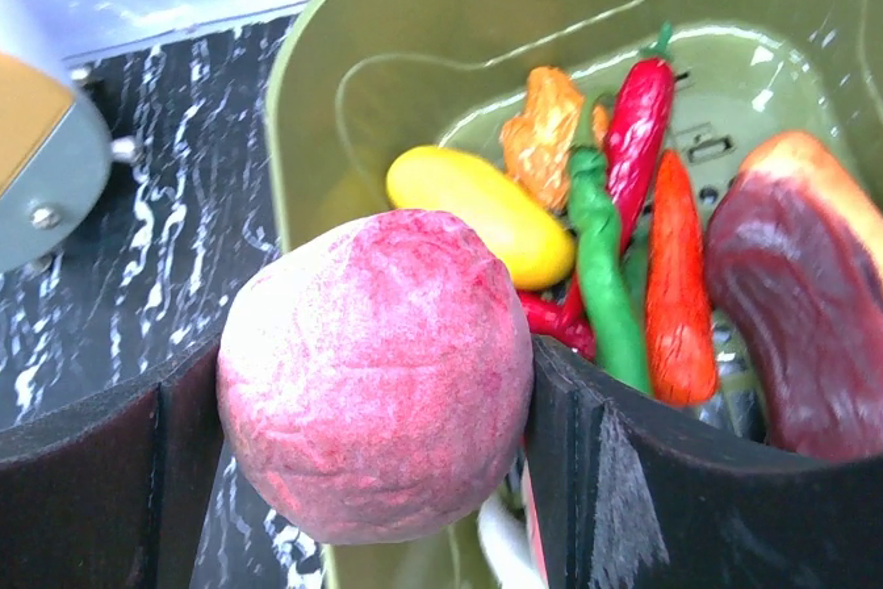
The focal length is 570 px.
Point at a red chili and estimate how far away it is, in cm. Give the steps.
Location: (639, 121)
Opposite edges: (610, 128), (662, 141)
Apparent size = sqrt((662 - 610)**2 + (141 - 128)**2) = 54 px
Real size ~ 2.9 cm
Distance from the camera = focal length * real size / apparent size = 570 * 2.9 / 54 = 30.6 cm
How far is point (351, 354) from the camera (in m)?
0.11
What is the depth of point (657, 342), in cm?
28.7
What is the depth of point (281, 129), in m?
0.27
